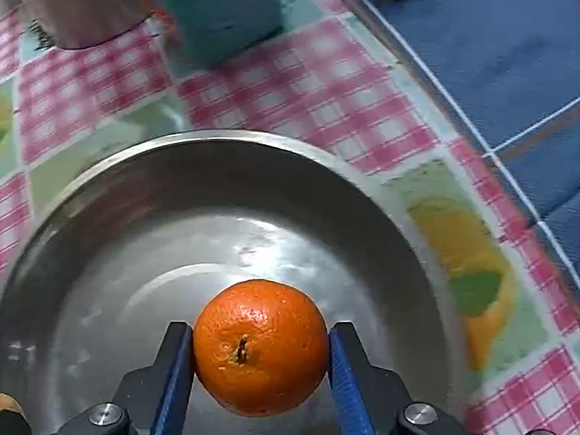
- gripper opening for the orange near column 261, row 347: 3.5 cm
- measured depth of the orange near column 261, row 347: 10.1 cm
